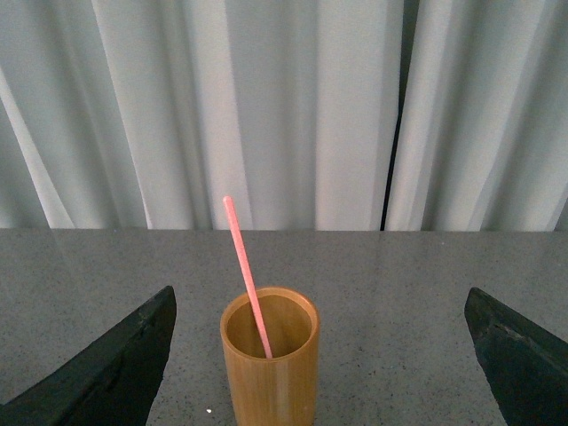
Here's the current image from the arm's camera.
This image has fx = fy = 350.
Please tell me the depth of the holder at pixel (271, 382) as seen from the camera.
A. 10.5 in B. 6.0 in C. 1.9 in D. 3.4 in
A
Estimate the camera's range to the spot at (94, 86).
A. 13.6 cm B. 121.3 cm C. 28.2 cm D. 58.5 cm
D
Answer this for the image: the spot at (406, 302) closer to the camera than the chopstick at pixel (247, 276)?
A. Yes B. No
B
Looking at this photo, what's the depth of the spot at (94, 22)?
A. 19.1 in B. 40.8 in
A
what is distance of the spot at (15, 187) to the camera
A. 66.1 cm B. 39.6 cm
A
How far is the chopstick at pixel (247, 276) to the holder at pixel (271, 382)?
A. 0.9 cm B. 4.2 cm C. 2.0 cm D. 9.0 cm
D
